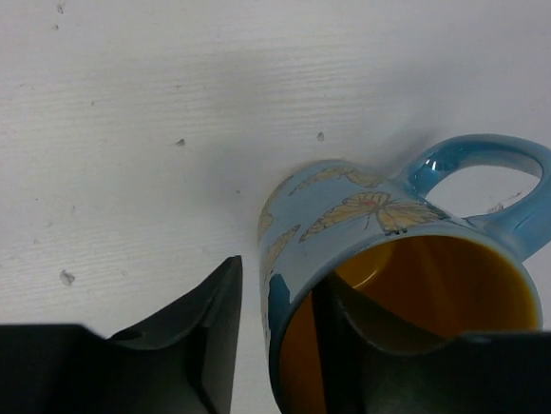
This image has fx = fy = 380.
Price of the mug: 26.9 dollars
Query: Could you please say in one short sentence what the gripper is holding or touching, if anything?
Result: The gripper's fingers are on either side of a mug's rim, but it isn't clear whether they are gripping it yet.
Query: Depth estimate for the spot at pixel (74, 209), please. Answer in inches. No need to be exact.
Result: Roughly 8 inches
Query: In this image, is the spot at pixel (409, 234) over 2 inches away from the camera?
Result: Yes
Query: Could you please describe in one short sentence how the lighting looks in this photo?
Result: The lighting is rather dim, with soft shadows on the pale surface.
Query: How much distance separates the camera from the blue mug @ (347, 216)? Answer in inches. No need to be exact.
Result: Roughly 5 inches
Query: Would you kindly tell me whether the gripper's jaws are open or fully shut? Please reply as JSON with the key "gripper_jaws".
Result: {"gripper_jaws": "open"}
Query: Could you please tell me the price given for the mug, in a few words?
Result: 26.9 dollars
